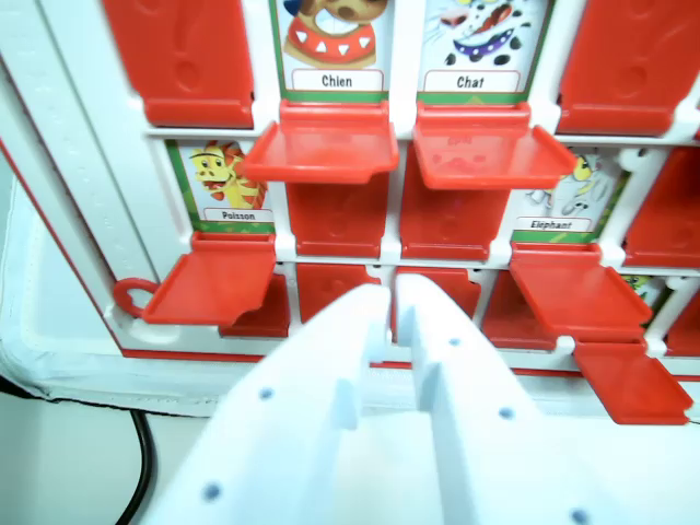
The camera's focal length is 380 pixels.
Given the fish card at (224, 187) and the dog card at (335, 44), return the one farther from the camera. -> The fish card
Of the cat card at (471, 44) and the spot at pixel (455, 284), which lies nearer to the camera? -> The cat card at (471, 44)
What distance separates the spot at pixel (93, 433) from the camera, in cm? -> About 16.8 cm
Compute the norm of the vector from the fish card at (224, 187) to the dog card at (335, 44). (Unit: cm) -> About 5.1 cm
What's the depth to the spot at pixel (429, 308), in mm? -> About 84 mm
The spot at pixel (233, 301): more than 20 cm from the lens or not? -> No
